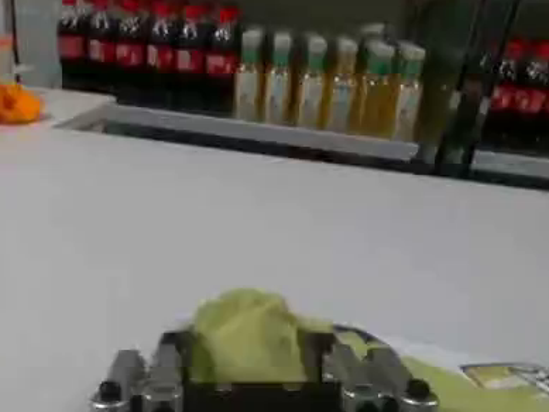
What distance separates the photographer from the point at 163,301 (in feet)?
0.897

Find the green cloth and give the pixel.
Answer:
(247, 335)

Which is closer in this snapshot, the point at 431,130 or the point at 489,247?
the point at 489,247

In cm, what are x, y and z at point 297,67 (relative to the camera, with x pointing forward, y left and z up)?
(108.9, -4.8, 31.6)

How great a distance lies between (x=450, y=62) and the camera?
0.998 metres

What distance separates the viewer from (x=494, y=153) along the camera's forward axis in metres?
1.094

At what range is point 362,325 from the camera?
285 millimetres

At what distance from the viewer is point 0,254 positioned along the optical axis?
0.953ft

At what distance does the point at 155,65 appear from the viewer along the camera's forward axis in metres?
1.059

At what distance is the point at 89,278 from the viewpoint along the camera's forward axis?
0.926 feet

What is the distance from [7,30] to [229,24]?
18.74 inches

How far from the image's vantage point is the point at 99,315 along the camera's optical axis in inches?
9.83

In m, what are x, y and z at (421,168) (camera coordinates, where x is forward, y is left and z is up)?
(1.077, -0.320, 0.081)

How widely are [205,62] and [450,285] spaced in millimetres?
859

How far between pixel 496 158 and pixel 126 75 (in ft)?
2.821

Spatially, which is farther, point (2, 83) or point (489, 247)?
point (2, 83)

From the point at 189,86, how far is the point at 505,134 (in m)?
0.729

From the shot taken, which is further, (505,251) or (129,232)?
(505,251)
